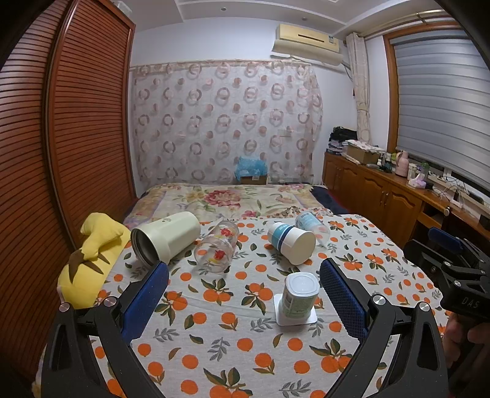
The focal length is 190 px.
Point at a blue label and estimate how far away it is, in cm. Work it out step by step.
Pixel: (281, 231)
Edges: (274, 246), (286, 224)
Apparent span = sqrt((286 - 274)^2 + (246 - 224)^2) = 25 px
True span ≈ 5.1 cm
Distance from the camera = focal length * true span / apparent span = 190 * 5.1 / 25 = 38.8 cm
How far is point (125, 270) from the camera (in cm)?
30.7
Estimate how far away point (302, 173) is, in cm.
228.6
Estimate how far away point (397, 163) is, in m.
1.305
